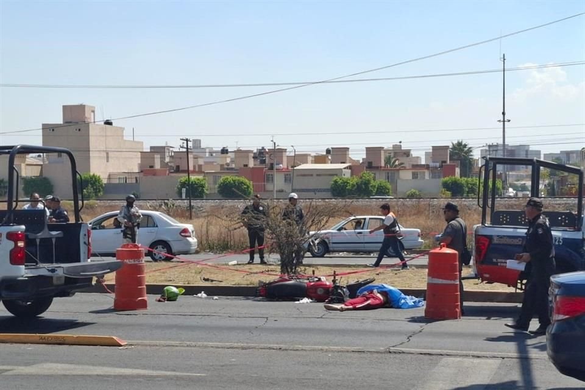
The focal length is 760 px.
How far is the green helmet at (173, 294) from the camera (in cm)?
1368.0
